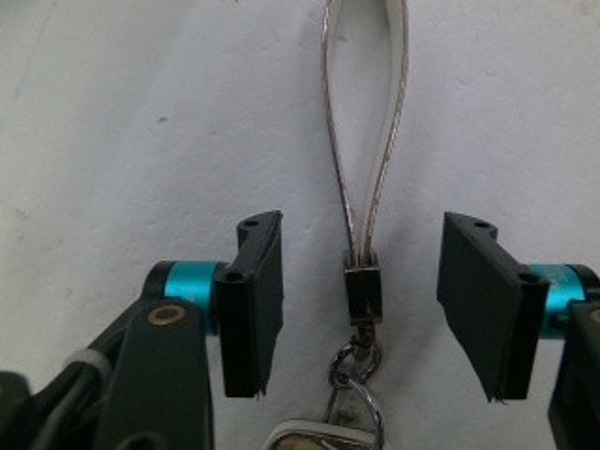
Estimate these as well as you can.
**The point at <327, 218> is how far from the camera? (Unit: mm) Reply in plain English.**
From the viewpoint of this photo, the point at <327, 218> is 113 mm away.

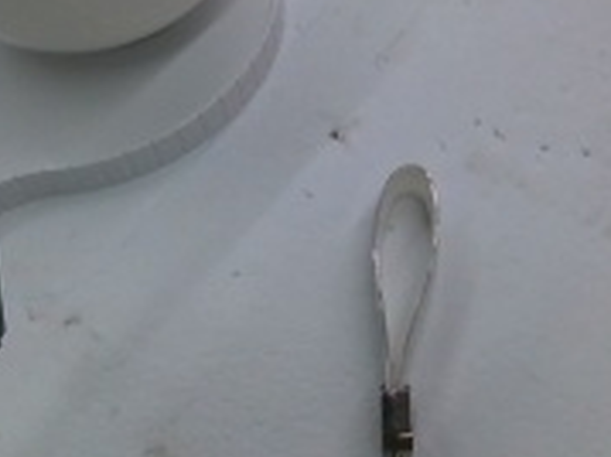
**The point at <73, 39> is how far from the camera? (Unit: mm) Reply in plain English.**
From the viewpoint of this photo, the point at <73, 39> is 253 mm away.

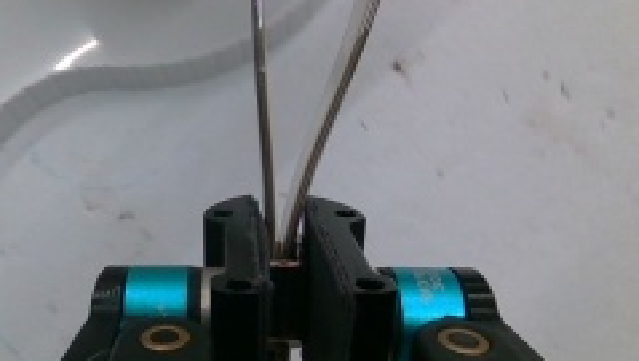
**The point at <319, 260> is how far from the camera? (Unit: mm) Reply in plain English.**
From the viewpoint of this photo, the point at <319, 260> is 96 mm away.

